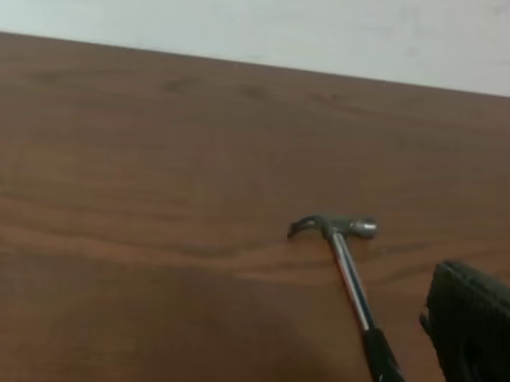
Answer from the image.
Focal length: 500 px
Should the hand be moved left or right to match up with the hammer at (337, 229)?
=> My answer: right.
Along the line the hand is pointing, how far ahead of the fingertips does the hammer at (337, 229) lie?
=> 0.229 m forward.
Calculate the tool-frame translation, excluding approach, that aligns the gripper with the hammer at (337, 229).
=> It's 0.111 m right and 0.154 m down in the gripper's frame.
